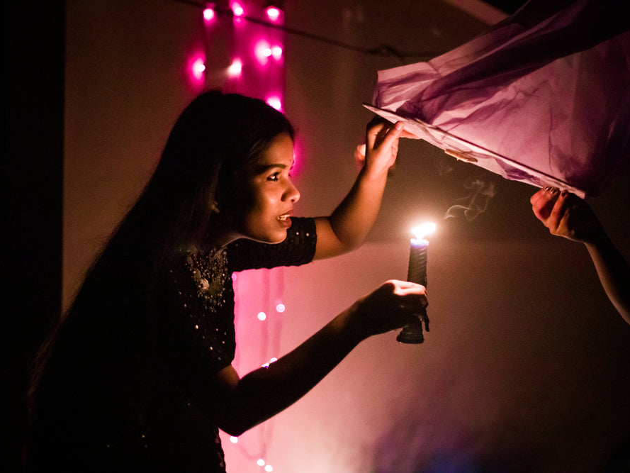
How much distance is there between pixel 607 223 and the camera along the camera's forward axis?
331 centimetres

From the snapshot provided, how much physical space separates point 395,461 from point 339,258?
4.06ft

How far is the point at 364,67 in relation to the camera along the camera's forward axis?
2768 mm

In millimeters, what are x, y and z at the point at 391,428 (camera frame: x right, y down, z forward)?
(438, 1099, 2981)

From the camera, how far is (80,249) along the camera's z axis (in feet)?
7.58

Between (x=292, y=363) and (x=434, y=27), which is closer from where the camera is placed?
(x=292, y=363)

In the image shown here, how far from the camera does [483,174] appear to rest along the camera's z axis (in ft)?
9.95

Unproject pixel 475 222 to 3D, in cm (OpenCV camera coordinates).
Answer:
(95, -8, 309)

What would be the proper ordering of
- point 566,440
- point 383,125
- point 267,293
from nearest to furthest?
1. point 383,125
2. point 267,293
3. point 566,440

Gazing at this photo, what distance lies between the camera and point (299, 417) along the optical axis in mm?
2796

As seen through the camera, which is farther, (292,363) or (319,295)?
(319,295)

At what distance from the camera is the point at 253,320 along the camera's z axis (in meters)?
2.62

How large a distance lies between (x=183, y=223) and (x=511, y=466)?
2770 mm

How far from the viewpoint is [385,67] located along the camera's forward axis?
9.28ft

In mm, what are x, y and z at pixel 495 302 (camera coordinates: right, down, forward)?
(1099, 401, 3178)

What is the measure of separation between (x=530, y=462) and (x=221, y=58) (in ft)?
9.85

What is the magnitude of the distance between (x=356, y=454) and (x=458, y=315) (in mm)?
994

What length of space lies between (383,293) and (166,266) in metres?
0.64

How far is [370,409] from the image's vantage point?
2933 mm

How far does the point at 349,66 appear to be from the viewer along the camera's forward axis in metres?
2.73

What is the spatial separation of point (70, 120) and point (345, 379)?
1.89 metres

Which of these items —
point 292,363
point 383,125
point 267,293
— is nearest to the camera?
point 292,363
